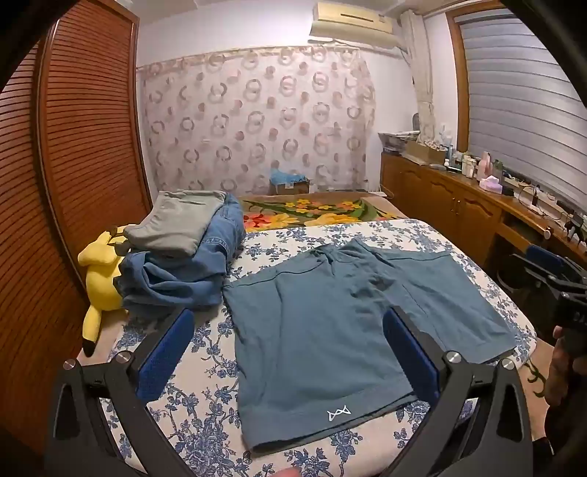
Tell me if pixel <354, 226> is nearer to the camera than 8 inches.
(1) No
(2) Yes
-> (1)
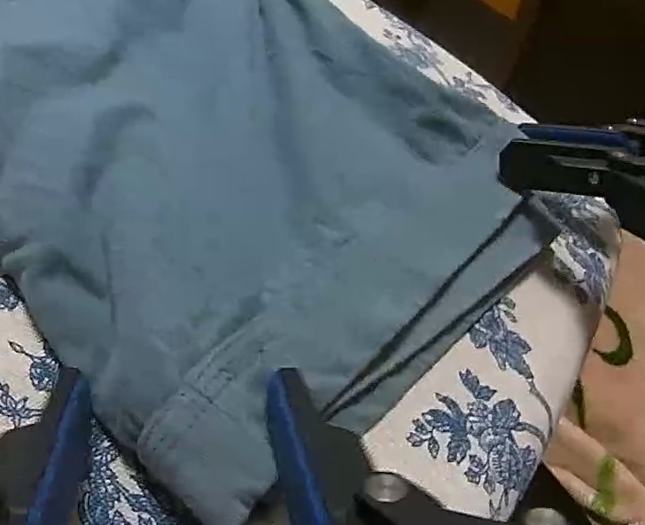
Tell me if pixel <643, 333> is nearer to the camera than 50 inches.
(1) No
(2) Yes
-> (2)
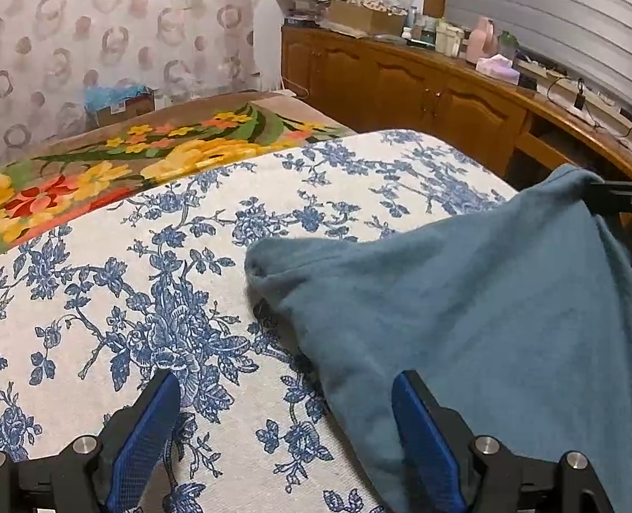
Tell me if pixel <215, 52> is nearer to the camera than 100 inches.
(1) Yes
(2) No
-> (1)
